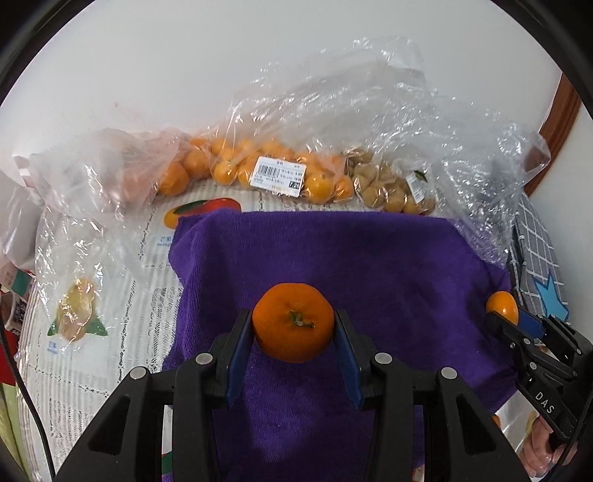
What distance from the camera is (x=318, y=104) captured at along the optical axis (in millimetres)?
235

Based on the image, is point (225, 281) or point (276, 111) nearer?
point (225, 281)

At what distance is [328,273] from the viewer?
0.194 metres

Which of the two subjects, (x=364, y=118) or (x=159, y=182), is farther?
(x=364, y=118)

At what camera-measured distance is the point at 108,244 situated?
0.164m

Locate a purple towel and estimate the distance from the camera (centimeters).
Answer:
(389, 267), 20.7 centimeters

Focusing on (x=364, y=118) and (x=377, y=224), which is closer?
(x=377, y=224)

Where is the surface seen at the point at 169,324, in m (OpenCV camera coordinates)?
(-0.096, 0.052, 0.153)

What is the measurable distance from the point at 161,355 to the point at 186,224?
0.122 m

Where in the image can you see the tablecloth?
(93, 297)

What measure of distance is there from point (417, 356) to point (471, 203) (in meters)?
0.206

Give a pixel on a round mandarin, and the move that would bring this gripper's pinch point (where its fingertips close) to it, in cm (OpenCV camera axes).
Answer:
(294, 322), offset (0.1, -0.7, -3.3)

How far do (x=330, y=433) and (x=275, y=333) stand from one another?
0.304ft

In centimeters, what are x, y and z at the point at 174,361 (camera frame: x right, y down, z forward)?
(-6.6, 5.8, 10.6)

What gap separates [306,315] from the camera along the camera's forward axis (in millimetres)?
100

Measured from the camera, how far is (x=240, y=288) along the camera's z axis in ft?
0.563

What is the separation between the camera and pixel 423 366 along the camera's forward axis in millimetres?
151

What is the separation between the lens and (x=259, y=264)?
184 mm

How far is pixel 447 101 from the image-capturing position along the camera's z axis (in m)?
0.181
